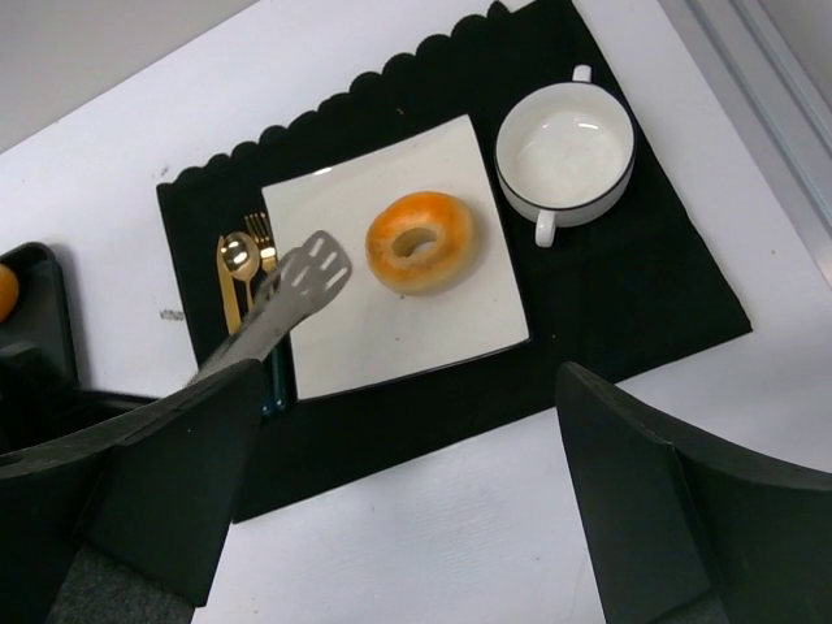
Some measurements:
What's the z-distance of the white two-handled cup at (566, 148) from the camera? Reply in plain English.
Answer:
Its depth is about 0.424 m.
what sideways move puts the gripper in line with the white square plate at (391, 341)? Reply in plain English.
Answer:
Roughly 0.026 m to the left.
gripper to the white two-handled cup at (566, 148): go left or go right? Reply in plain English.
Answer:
Looks like right.
